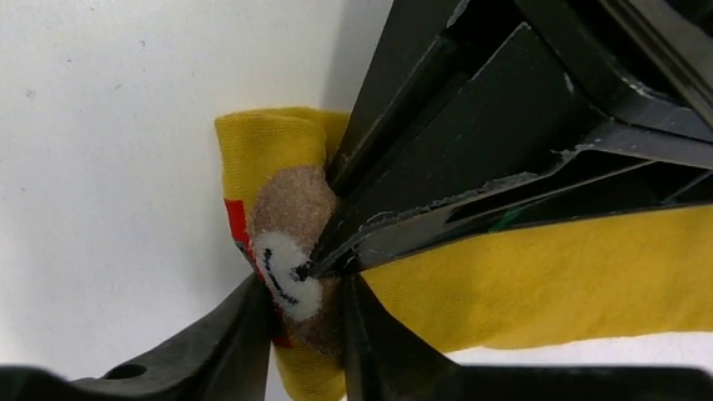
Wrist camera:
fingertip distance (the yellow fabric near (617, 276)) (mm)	107
